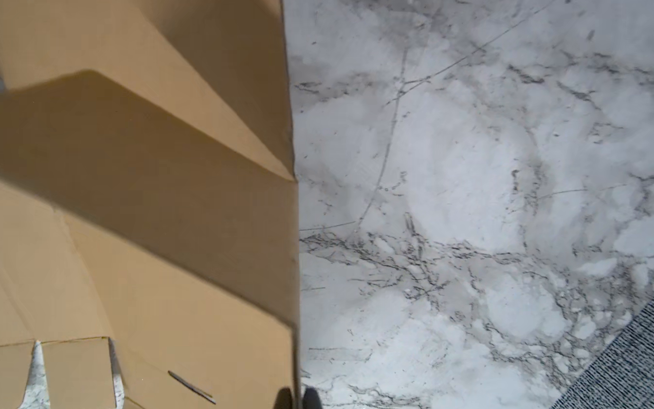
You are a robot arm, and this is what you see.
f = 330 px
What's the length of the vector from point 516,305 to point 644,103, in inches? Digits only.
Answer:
6.9
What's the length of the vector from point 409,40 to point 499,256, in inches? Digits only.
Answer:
7.1
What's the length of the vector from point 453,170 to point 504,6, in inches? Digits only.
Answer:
3.8
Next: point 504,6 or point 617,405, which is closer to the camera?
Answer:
point 504,6
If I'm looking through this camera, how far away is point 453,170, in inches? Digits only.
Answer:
9.6
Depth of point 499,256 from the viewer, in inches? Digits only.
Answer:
11.2
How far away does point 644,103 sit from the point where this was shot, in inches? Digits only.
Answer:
10.6
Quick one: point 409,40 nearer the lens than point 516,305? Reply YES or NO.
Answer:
YES.
